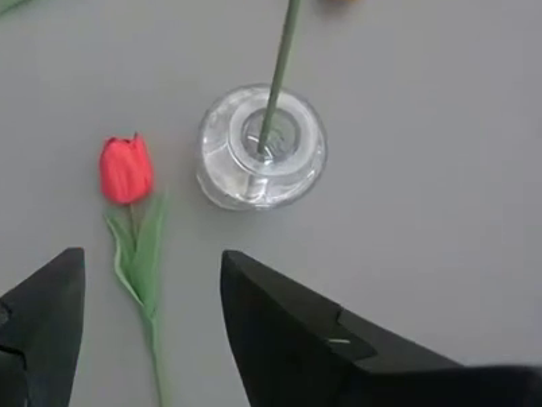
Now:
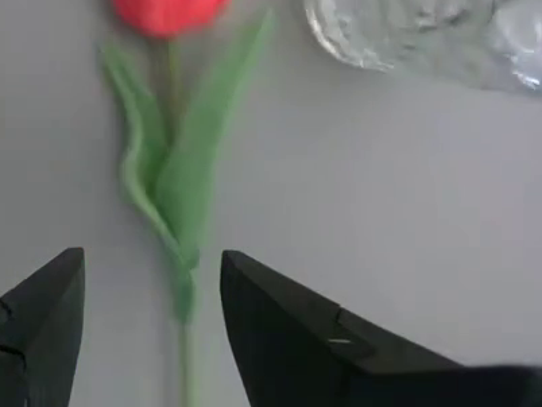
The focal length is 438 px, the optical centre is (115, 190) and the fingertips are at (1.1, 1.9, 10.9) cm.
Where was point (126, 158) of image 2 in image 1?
[115, 259]
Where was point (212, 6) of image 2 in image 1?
[143, 188]
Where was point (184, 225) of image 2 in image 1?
[145, 293]
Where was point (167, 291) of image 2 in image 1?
[141, 330]
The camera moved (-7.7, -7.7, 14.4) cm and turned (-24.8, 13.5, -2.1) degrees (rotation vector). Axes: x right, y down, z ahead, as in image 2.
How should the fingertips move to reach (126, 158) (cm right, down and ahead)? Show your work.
Same point in image 1: (115, 259)
Lens distortion: small
With the camera's turn undone = (115, 259) rotated by (24.8, -13.5, 2.1) degrees = (8, 62)
Parallax in x = 8 - 126 = -118 px
Pixels from centre = 8 - 115 = -107 px
Depth = (focal length * move right - pixels from centre * move ahead) / parallax = (438 * (-7.7) - (-107) * 14.4) / (-118) = (-3372.6 - (-1540.8)) / (-118) = -1831.8 / (-118) = 15.5 cm
Right of the camera = (x - centre x) * depth / focal length = (126 - 115) * 15.5 / 438 = 0.4 cm
Down from the camera = (y - centre y) * depth / focal length = (158 - 190) * 15.5 / 438 = -1.1 cm
Offset = (right, down, depth) - fingertips = (0.4, -1.1, 15.5) - (1.1, 1.9, 10.9) = (-0.7, -3.0, 4.6) cm
Between the fingers? no
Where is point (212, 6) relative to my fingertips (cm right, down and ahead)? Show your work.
Same point in image 1: (143, 188)
Lens distortion: small
With the camera's turn undone = (143, 188) rotated by (24.8, -13.5, 2.1) degrees = (39, -18)
Parallax in x = 39 - 212 = -173 px
Pixels from centre = 39 - 115 = -76 px
Depth = (focal length * move right - pixels from centre * move ahead) / parallax = (438 * (-7.7) - (-76) * 14.4) / (-173) = (-3372.6 - (-1094.4)) / (-173) = -2278.2 / (-173) = 13.2 cm
Right of the camera = (x - centre x) * depth / focal length = (212 - 115) * 13.2 / 438 = 2.9 cm
Down from the camera = (y - centre y) * depth / focal length = (6 - 190) * 13.2 / 438 = -5.5 cm
Offset = (right, down, depth) - fingertips = (2.9, -5.5, 13.2) - (1.1, 1.9, 10.9) = (1.8, -7.4, 2.3) cm
Between the fingers? no
